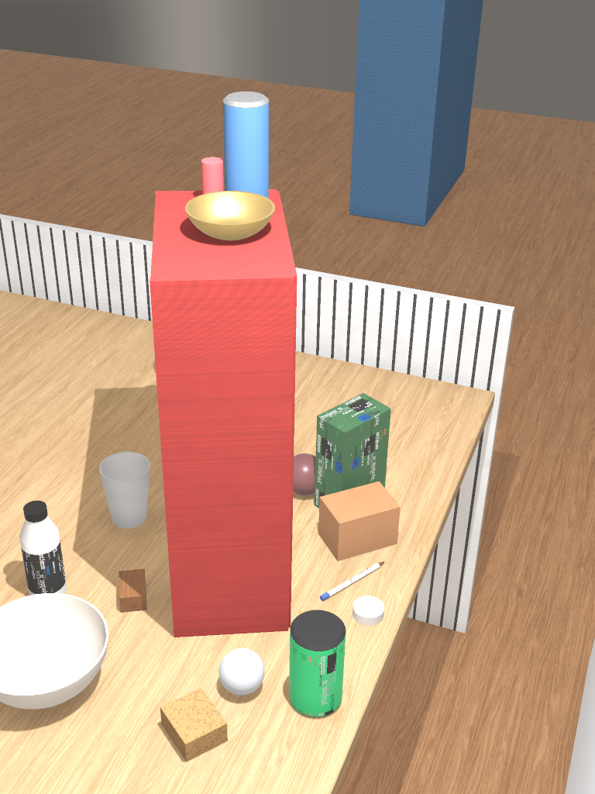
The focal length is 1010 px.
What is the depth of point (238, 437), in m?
1.175
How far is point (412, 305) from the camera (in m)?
1.838
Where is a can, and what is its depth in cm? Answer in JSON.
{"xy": [316, 663], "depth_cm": 117.7}
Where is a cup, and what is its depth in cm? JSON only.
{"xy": [128, 492], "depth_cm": 147.7}
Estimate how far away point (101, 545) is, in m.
1.490
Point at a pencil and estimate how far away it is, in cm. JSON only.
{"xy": [350, 581], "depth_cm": 142.5}
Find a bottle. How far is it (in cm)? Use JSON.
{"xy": [42, 551], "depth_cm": 134.0}
